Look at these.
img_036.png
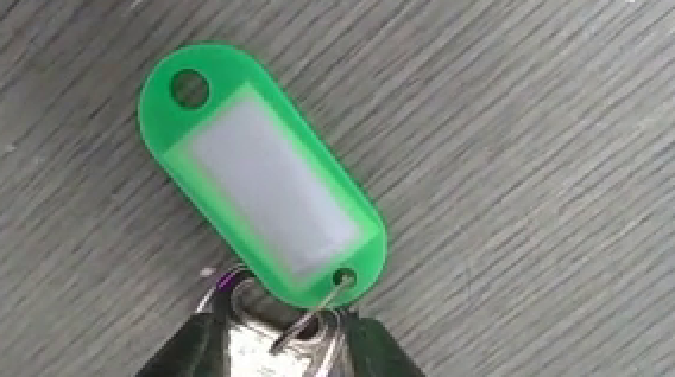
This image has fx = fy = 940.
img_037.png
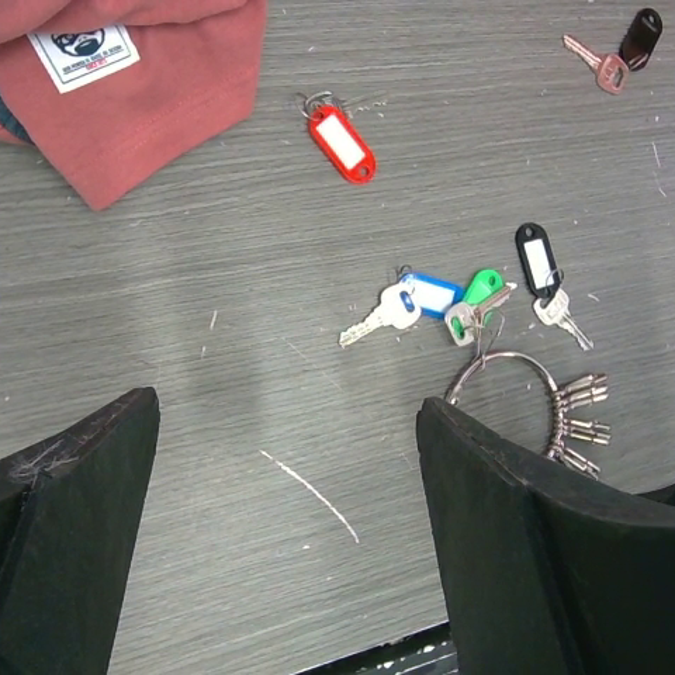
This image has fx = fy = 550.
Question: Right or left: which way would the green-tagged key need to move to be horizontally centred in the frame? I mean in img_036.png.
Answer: right

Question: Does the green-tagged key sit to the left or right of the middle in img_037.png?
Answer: right

